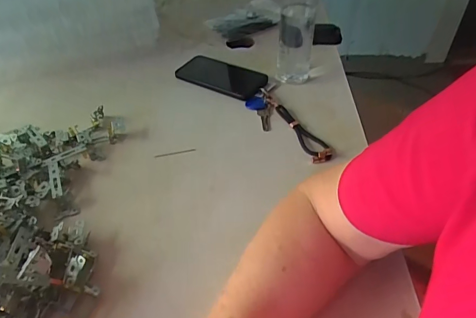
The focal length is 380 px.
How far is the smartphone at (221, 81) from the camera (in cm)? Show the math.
Edges: (184, 64), (259, 89)
Actual span across the line of sight ≈ 14.4 cm
Span in the image = √((259 − 184)² + (89 − 64)²) = 79 px
Distance from the camera = focal length × actual span / span in the image = 380 × 14.4 / 79 = 69.3 cm
